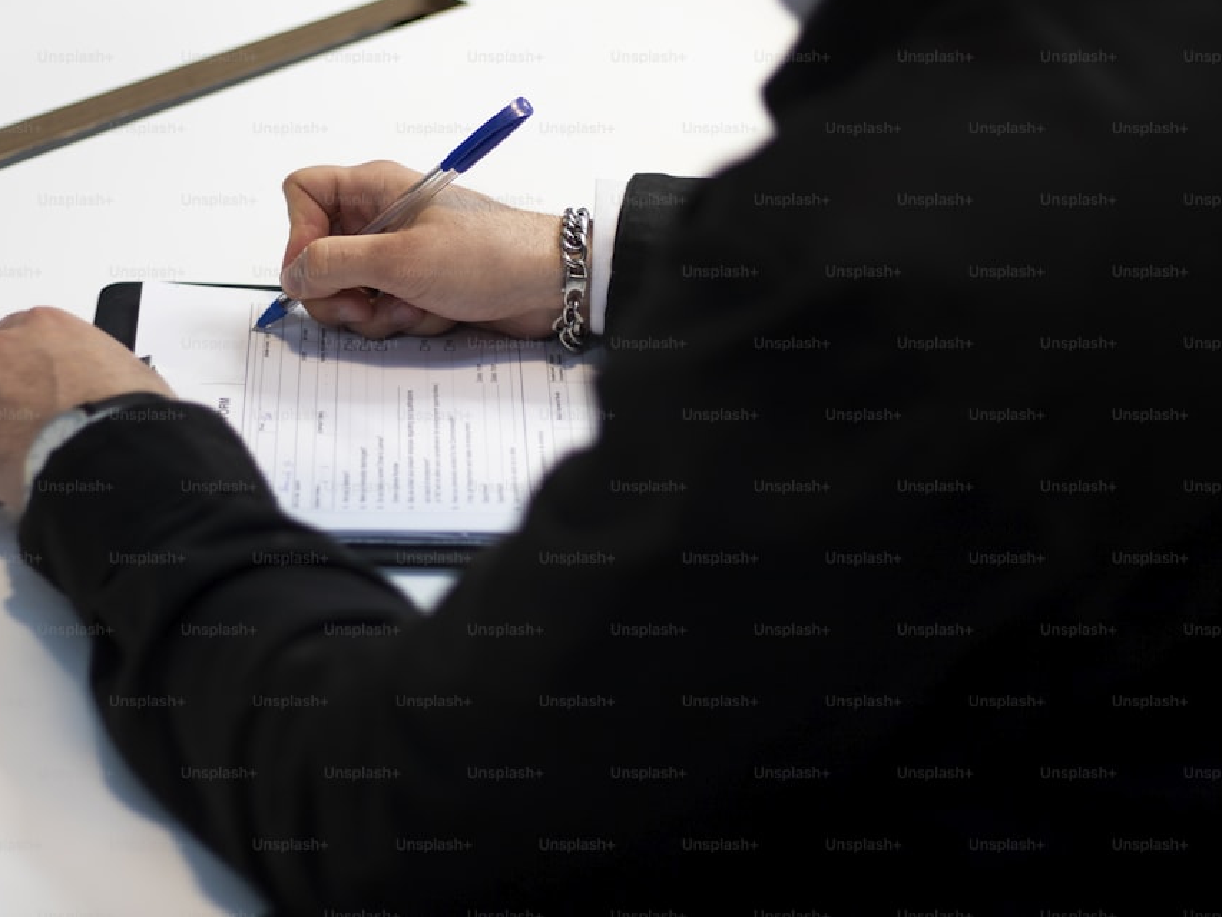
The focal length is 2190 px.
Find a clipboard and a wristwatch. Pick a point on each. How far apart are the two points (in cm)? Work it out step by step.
Clipboard: pixel (450, 476), depth ≈ 98.6 cm
Wristwatch: pixel (72, 427), depth ≈ 95.8 cm
Offset across the image ≈ 16.6 cm
Depth offset = 98.6 − 95.8 = 2.8 cm
Distance = √(offset across the image² + depth offset²) = √(16.6² + 2.8²) = 16.8 cm
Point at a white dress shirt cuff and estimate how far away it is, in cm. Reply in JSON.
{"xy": [603, 247], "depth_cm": 112.0}
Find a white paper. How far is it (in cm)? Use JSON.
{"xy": [377, 413], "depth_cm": 103.0}
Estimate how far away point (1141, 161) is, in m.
0.73
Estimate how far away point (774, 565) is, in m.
0.75
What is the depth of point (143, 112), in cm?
126.8
